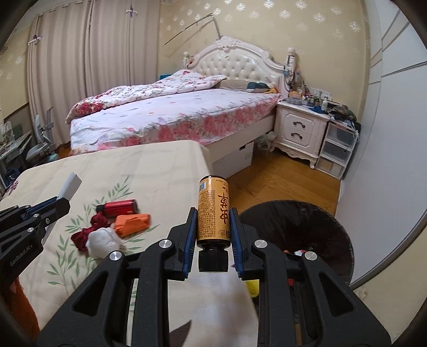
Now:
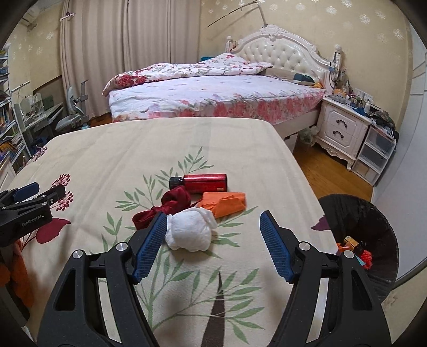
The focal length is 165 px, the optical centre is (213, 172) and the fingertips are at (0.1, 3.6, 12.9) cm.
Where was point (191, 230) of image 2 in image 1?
[99, 243]
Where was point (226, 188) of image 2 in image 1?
[136, 210]
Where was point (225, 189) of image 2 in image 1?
[135, 212]
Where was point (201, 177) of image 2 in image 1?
[116, 203]
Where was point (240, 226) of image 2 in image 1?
[142, 241]
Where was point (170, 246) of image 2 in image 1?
[91, 256]
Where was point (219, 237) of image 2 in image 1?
[126, 250]
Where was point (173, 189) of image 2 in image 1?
[96, 215]
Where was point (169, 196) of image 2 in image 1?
[93, 220]
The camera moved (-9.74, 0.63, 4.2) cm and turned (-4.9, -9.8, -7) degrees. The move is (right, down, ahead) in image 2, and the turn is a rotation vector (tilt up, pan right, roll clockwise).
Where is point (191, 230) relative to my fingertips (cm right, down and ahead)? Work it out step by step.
Same point in image 1: (99, 243)
Lens distortion: too large to triangulate
Depth by eye ≈ 13.2 cm
Right of the camera ≈ -1.9 cm
Down from the camera ≈ 4.9 cm
Offset = (right, down, depth) - fingertips = (-1.9, 4.9, 13.2) - (0.1, 3.6, 12.9) = (-2.0, 1.3, 0.3) cm
Between the fingers? maybe
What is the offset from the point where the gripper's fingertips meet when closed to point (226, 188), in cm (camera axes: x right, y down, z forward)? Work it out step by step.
Same point in image 1: (136, 210)
Lens distortion: too large to triangulate
Depth by eye ≈ 19.7 cm
Right of the camera = (x - centre x) · depth / focal length = (226 - 213) · 19.7 / 165 = 1.6 cm
Down from the camera = (y - centre y) · depth / focal length = (188 - 172) · 19.7 / 165 = 1.9 cm
Offset = (right, down, depth) - fingertips = (1.6, 1.9, 19.7) - (0.1, 3.6, 12.9) = (1.5, -1.7, 6.8) cm
Between the fingers? no
